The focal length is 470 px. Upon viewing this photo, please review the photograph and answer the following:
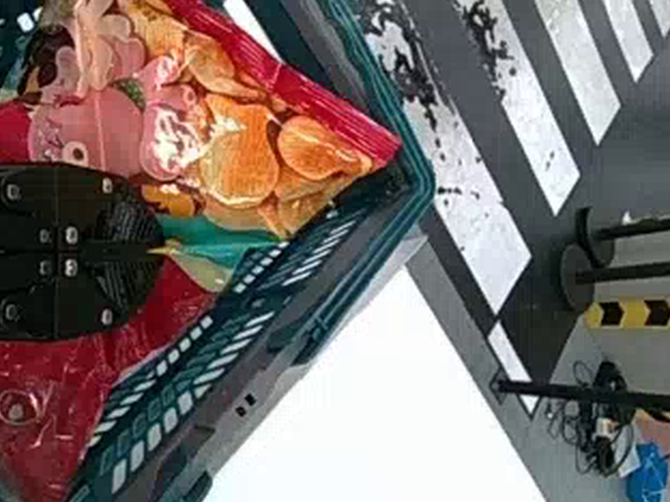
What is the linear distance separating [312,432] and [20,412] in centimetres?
22.2

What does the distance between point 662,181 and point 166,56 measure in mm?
3755

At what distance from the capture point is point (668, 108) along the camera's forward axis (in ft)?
11.46

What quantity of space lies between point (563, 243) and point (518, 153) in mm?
511

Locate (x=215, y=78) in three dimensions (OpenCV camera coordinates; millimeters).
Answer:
(-66, -96, 255)

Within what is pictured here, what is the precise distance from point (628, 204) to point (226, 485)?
308.6cm

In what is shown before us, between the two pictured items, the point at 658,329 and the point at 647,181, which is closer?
the point at 658,329

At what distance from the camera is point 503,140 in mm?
2058

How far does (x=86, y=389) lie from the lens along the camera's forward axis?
0.24 m

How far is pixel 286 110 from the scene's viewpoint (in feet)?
0.88

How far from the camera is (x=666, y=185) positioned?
10.684 feet

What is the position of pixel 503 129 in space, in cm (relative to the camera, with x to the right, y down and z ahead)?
(73.2, -53.0, 206.6)

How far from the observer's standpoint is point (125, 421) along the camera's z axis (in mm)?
285

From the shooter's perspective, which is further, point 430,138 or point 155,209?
point 430,138

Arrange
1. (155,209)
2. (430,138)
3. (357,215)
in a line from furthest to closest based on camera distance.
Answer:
(430,138), (357,215), (155,209)

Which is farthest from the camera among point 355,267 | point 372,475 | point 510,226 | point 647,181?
point 647,181

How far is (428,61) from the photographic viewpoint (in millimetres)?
1793

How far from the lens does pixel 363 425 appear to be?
0.41m

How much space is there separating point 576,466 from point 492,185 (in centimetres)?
130.1

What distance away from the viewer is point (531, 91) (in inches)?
88.82

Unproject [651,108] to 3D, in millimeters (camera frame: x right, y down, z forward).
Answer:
(2162, -979, 3282)

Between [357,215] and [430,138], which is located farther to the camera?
[430,138]

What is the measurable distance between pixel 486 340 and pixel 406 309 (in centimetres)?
147.2
